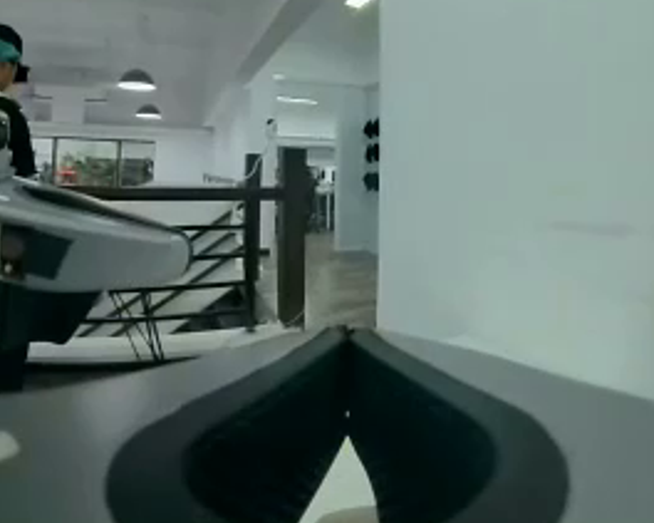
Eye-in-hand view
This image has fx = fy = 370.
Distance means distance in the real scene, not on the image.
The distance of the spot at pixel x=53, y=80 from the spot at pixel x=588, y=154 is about 662 centimeters.
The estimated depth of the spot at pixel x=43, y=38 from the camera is 445 centimeters.
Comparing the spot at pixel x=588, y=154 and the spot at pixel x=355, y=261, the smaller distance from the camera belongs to the spot at pixel x=588, y=154.
